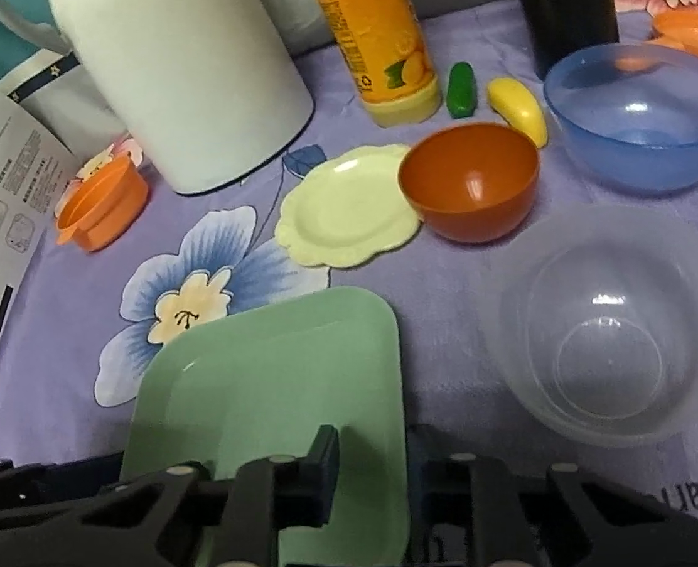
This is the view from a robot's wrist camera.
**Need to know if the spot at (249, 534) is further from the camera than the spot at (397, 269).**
No

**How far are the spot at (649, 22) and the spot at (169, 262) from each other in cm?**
Around 43.5 cm

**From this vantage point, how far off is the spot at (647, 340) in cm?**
Around 15.2 cm

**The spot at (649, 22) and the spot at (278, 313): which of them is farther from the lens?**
The spot at (649, 22)

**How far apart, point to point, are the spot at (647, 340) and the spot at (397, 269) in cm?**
Around 12.0 cm

